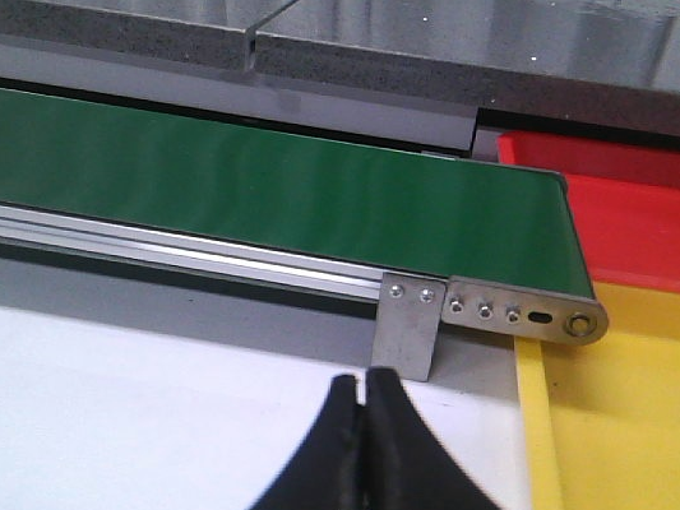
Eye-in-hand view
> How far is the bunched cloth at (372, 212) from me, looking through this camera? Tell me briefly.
I'd need a view that shows the bunched cloth, and this one doesn't.
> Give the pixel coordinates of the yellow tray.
(669, 443)
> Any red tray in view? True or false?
true
